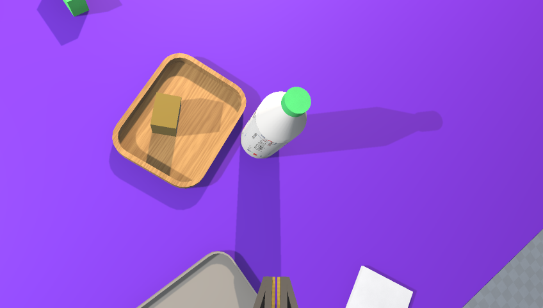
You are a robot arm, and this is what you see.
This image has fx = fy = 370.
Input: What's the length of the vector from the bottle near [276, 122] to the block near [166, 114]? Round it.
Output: 16 cm
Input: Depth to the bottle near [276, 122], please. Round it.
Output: 42 cm
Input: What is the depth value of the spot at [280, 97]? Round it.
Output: 41 cm
